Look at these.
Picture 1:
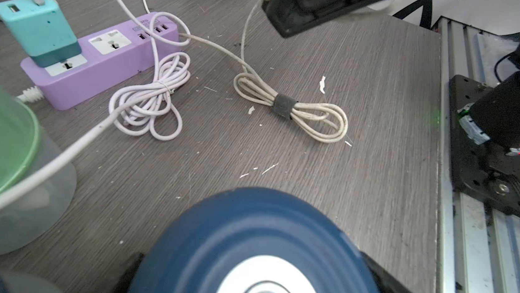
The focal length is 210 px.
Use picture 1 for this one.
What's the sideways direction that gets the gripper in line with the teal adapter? Left
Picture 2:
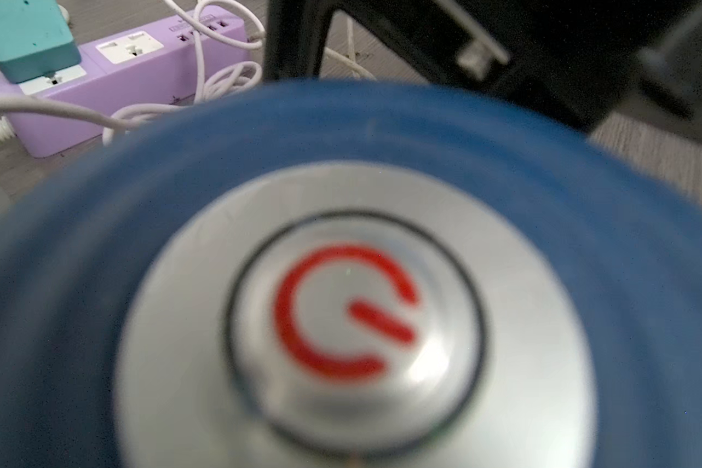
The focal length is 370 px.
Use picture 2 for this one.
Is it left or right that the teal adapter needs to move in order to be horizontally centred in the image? Right
